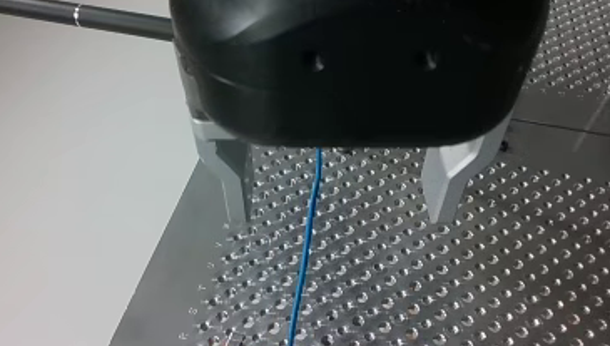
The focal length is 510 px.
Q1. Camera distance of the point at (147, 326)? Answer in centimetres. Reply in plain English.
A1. 37.3cm.

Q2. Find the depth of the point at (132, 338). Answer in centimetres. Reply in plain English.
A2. Looks like 36.7cm.

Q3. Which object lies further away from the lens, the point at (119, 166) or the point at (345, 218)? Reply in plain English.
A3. My answer is the point at (119, 166).

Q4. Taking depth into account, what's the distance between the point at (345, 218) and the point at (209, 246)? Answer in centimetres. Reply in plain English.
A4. Roughly 11.8cm in a straight line.

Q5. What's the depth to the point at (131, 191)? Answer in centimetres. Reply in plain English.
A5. The camera is 144.4cm from the point at (131, 191).

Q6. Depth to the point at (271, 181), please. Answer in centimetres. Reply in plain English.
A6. About 47.2cm.

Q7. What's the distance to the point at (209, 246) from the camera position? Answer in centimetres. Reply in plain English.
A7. Somewhere near 42.0cm.

